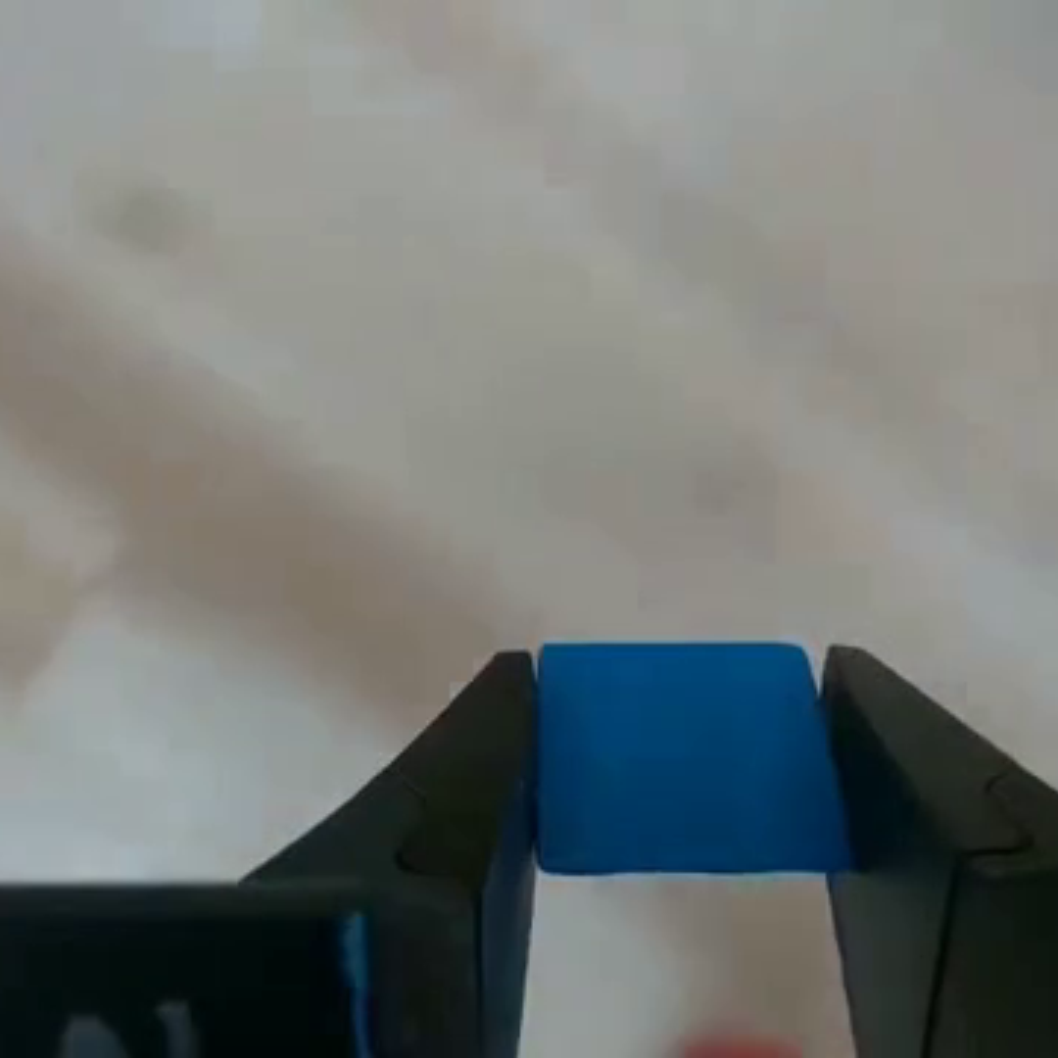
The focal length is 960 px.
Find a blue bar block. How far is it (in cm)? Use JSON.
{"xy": [683, 747], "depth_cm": 9.2}
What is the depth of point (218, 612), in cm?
19.9
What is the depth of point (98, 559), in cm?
19.8
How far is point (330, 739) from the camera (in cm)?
20.4
